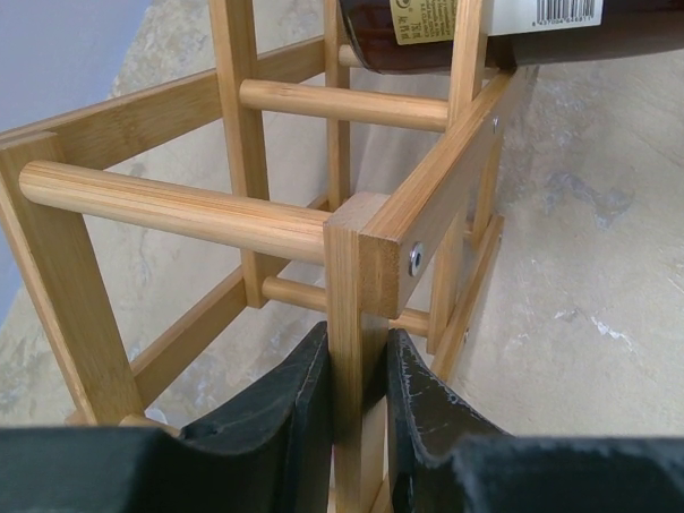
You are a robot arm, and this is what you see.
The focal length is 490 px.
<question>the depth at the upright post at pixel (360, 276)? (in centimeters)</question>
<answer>10.7 centimeters</answer>
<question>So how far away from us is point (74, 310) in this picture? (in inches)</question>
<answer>6.7 inches</answer>
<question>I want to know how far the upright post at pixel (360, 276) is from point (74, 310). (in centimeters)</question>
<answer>11.2 centimeters</answer>
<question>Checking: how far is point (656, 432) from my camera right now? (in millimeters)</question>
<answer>270 millimeters</answer>
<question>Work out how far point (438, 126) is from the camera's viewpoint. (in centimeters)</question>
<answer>18.7 centimeters</answer>
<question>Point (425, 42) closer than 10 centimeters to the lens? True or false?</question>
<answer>false</answer>
